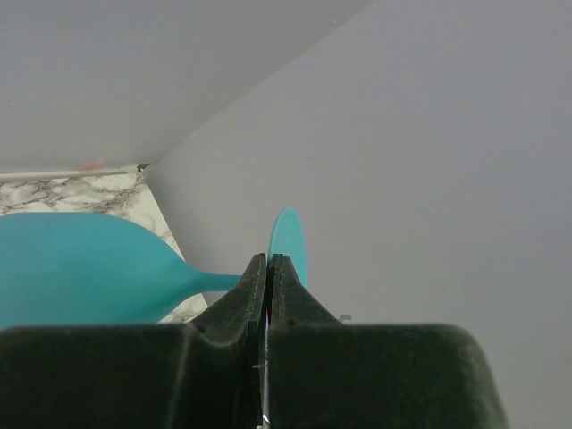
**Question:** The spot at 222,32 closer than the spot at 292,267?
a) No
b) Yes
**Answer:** a

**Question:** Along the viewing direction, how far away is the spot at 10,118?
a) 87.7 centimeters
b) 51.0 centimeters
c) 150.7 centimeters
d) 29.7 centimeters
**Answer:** d

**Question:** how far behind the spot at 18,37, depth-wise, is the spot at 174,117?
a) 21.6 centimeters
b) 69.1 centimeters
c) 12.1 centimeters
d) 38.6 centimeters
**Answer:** a

